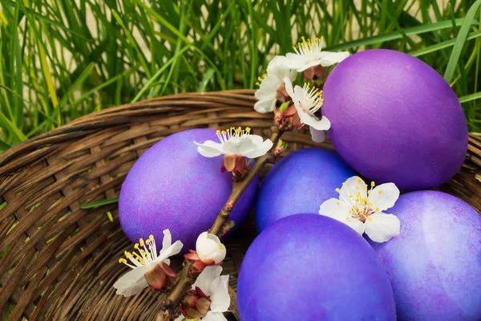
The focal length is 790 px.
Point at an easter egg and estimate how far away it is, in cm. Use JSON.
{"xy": [313, 274], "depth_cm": 22.8}
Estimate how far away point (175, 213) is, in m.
0.270
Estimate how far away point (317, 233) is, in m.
0.238
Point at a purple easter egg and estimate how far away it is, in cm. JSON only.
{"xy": [394, 119], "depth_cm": 26.1}
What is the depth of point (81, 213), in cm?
30.0
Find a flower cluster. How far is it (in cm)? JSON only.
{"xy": [297, 95], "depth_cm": 27.3}
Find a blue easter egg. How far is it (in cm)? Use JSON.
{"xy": [178, 191], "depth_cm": 27.1}
